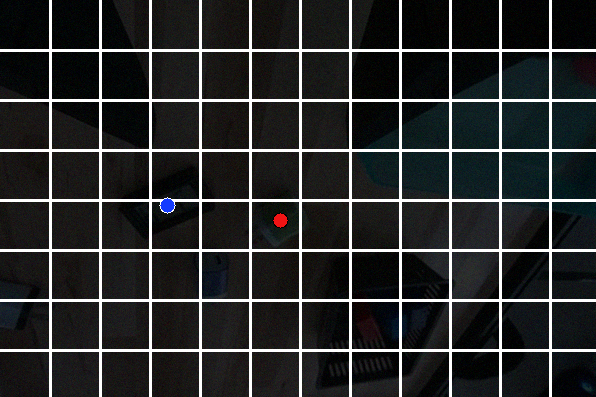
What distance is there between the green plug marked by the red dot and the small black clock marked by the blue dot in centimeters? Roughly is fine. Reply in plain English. Approximately 9 centimetres.
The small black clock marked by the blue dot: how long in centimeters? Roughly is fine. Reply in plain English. Roughly 6 centimetres.
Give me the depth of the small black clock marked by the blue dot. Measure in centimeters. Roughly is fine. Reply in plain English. Maybe 28 centimetres.
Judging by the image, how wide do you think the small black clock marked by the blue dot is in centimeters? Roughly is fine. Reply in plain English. It's about 4 centimetres across.
